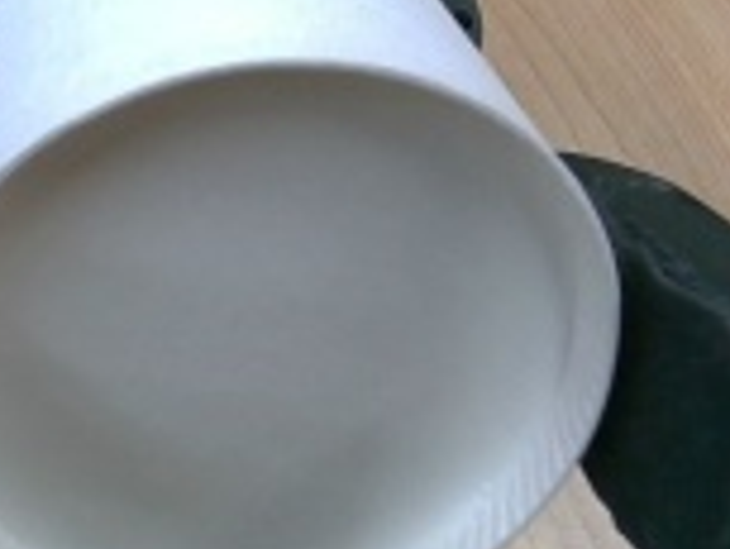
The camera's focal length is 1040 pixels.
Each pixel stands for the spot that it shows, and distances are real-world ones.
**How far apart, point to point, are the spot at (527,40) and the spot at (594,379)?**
25.1 cm

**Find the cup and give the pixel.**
(240,336)

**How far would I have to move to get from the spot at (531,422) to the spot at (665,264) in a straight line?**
1.6 cm

